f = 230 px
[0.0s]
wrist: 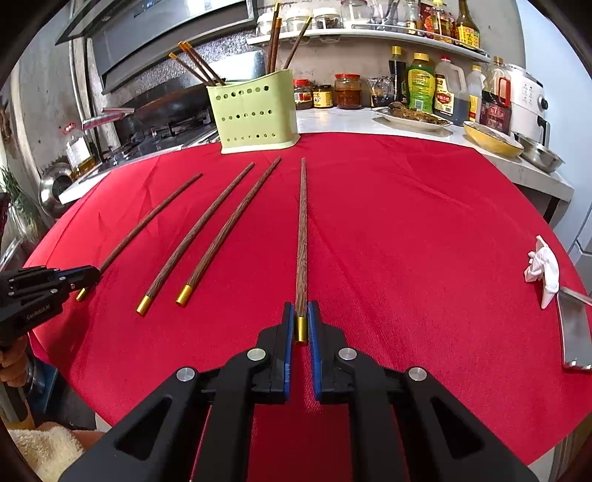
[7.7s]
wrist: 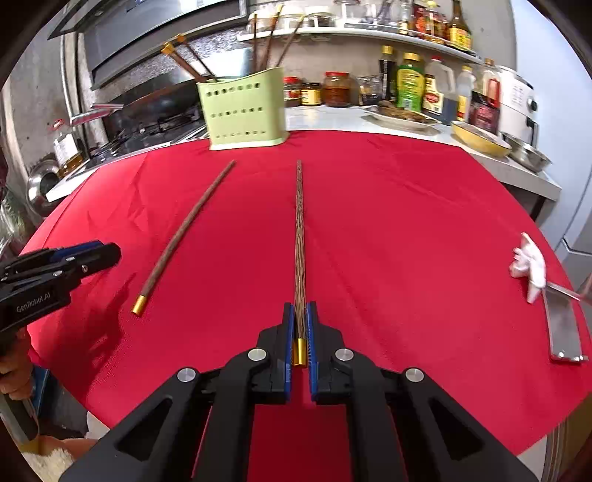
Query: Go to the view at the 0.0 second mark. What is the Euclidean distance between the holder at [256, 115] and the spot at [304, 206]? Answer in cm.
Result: 22.2 centimeters
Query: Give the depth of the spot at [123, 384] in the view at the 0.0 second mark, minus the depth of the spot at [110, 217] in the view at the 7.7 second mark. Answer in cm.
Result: -14.1 centimeters
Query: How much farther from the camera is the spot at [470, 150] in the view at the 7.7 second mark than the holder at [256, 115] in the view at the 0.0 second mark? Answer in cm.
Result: 6.3 centimeters
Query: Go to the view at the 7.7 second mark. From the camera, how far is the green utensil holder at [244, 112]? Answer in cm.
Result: 31.5 centimeters
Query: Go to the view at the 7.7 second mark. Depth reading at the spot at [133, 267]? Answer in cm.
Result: 17.0 centimeters
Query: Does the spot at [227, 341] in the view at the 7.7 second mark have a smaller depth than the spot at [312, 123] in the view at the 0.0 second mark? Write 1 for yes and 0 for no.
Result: 1
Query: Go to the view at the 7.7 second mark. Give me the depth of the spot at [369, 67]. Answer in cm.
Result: 57.9 centimeters
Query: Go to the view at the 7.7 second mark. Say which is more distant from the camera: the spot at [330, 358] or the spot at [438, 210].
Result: the spot at [438, 210]
